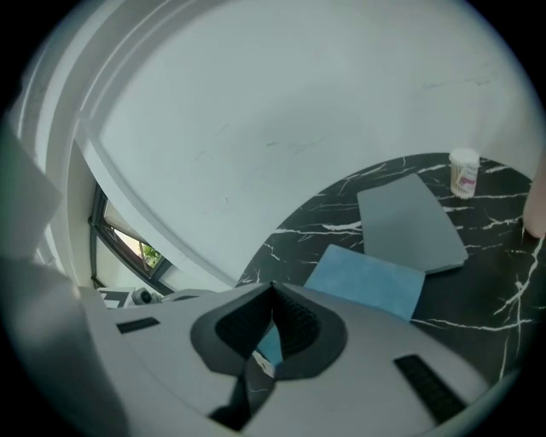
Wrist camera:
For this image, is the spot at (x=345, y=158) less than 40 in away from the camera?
Yes
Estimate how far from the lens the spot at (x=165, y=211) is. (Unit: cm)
43.6
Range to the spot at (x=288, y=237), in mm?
387
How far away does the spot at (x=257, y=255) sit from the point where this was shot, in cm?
42.5
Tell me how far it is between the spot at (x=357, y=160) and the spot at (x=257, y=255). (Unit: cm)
52.5
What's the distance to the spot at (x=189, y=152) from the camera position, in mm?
364
